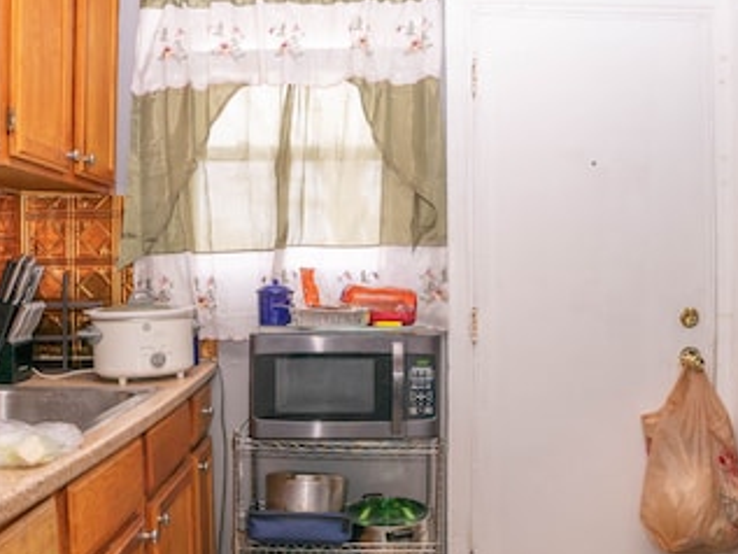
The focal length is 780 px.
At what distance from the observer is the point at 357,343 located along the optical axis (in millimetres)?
2141

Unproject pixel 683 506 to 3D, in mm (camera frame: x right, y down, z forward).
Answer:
(934, 683, 2335)

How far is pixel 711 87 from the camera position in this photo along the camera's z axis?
2499 millimetres

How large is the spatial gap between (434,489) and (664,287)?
0.98 metres

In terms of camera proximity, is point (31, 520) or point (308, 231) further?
point (308, 231)

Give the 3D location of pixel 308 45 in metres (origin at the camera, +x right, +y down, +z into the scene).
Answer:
(-0.19, -0.71, 2.40)

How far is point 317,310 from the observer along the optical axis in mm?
2281

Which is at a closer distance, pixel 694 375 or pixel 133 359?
pixel 133 359

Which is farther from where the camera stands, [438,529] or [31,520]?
[438,529]

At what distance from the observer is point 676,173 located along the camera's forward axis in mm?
2504

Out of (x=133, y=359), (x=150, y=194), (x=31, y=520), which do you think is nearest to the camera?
(x=31, y=520)

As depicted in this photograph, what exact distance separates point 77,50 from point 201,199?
1.82ft

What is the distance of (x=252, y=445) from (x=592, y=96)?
1499 mm

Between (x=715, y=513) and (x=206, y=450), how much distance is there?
1.53 meters

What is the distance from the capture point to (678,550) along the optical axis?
2.36 m

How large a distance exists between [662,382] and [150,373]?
1.59 metres

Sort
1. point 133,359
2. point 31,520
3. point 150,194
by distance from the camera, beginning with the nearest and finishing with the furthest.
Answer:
point 31,520, point 133,359, point 150,194

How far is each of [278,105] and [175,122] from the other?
318 millimetres

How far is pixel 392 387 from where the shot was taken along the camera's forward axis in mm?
2143

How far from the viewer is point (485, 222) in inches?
97.4

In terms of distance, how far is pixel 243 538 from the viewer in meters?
2.23

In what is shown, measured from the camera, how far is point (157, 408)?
5.83ft

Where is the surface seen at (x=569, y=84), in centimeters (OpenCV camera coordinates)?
(63, -61, 249)
